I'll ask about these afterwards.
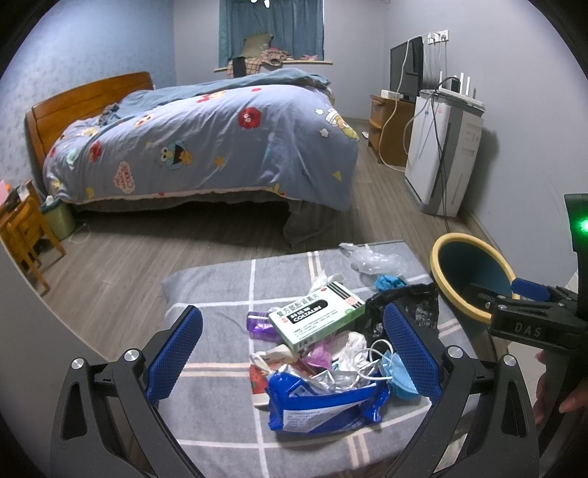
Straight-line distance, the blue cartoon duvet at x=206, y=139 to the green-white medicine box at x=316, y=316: sixty-eight centimetres.
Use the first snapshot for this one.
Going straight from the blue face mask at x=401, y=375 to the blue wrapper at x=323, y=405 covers twelve centimetres.
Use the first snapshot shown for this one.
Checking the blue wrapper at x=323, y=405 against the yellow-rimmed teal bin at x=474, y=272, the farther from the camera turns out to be the yellow-rimmed teal bin.
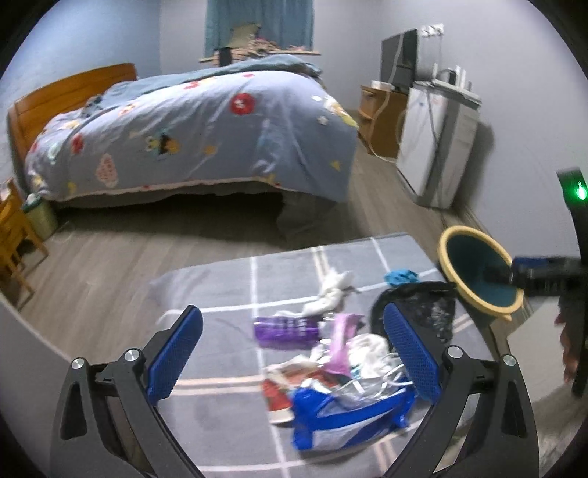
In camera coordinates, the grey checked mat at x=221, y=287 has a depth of thirty-six centimetres.
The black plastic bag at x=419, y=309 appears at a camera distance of twenty-nine centimetres.
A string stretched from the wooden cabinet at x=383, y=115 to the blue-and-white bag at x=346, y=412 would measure one hundred sixty-one centimetres.
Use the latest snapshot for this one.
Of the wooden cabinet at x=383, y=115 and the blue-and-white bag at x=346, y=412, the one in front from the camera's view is the blue-and-white bag.
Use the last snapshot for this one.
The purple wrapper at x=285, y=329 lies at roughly twenty-nine centimetres from the camera.
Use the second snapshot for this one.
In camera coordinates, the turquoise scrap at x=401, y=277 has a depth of thirty-three centimetres.
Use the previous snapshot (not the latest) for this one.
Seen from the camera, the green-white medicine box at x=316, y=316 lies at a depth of thirty centimetres.
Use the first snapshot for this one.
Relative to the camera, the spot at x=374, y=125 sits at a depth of one hundred forty-seven centimetres.
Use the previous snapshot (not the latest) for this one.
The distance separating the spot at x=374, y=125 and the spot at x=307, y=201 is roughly one hundred seventeen centimetres.
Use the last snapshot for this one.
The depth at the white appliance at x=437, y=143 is seventy-nine centimetres.
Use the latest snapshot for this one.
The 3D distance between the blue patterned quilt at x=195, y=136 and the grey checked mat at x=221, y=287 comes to fifty-two centimetres.
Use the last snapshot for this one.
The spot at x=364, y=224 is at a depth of eighty-seven centimetres.
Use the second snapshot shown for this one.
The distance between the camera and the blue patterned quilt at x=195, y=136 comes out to sixty-two centimetres.
